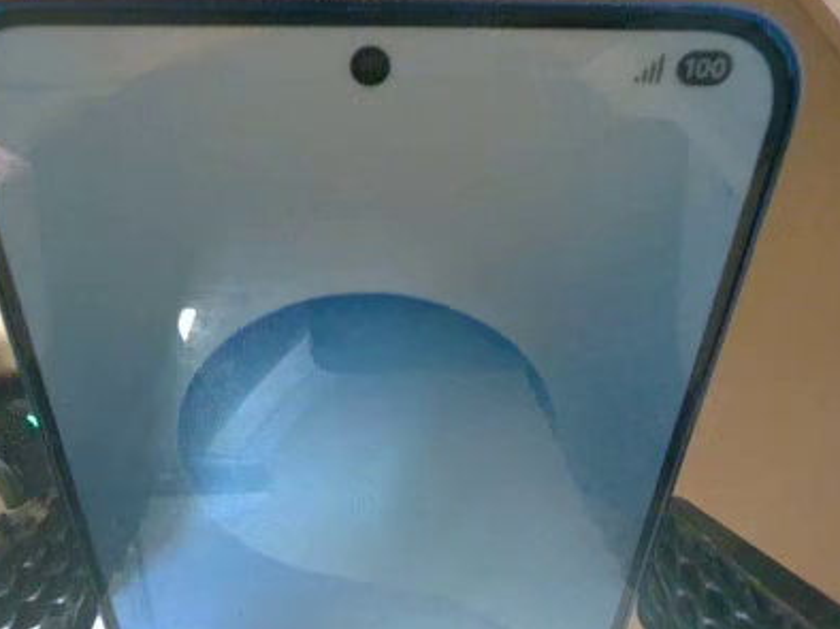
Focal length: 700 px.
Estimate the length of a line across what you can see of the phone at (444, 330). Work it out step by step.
Actual size ~ 7.6 cm
Edges: (9, 330), (721, 330)
Size in pixels = 721 - 9 = 712 px
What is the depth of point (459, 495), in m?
0.086
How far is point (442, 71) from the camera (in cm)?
6.0
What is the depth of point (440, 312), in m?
0.073
